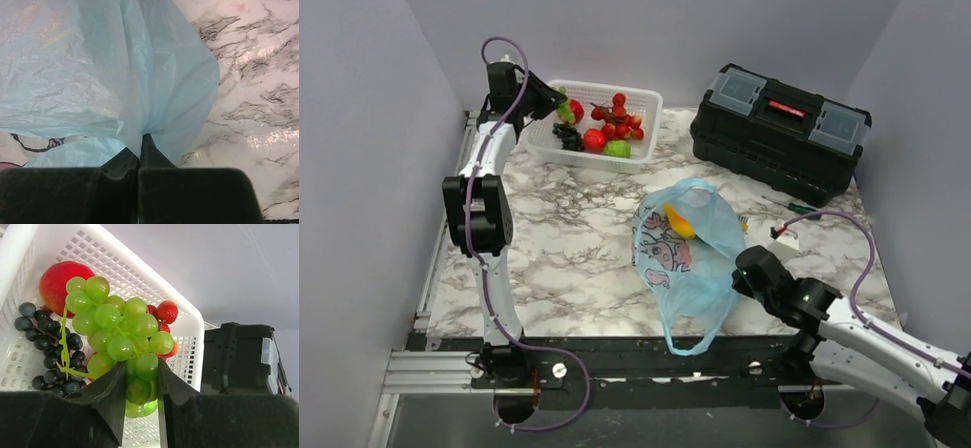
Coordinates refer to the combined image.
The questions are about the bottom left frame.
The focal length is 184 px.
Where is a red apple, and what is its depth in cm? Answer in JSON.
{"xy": [58, 282], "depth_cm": 20.9}
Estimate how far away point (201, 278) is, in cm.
35.7
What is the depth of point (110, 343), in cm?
13.6
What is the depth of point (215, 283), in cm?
37.8
